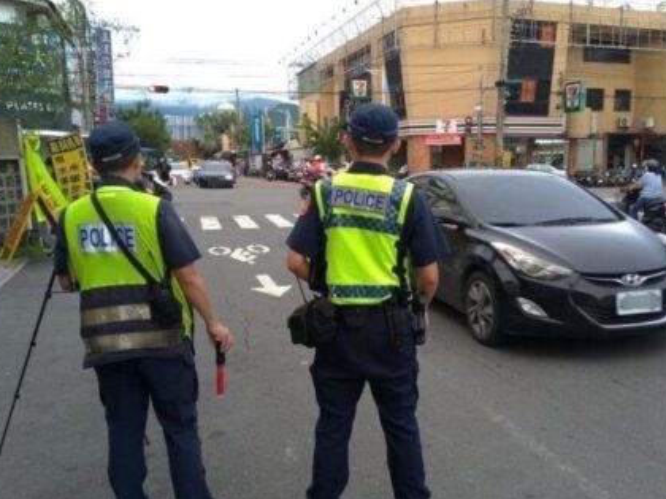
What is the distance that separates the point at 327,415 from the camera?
9.28 ft

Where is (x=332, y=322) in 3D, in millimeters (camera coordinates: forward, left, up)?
(2721, 1, -293)

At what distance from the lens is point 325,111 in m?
68.9

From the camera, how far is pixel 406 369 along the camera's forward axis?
279 centimetres

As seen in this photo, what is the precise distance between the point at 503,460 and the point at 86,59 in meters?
19.5

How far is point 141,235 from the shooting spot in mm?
2708

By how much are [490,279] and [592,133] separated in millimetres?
44533

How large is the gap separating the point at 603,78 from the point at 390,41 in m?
15.3

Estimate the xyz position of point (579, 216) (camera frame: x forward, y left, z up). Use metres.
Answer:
(6.00, -2.23, 0.30)

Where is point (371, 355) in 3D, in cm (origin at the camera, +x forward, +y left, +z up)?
(275, -16, -43)

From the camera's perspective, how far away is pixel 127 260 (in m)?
2.73

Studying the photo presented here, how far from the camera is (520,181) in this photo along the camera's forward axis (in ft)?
21.4

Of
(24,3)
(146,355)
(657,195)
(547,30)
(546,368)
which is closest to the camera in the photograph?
(146,355)

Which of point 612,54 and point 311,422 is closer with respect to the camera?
point 311,422

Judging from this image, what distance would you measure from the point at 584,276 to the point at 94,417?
11.6 feet

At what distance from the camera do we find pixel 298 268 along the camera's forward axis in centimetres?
289

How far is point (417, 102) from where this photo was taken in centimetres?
4619

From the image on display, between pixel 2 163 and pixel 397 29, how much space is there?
127ft

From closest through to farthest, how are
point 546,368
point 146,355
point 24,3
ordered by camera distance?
point 146,355 < point 546,368 < point 24,3

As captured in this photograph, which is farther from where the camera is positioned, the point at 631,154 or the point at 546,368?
the point at 631,154

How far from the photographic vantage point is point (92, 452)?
3.85 meters

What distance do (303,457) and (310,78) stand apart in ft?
247

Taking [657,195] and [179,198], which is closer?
[657,195]
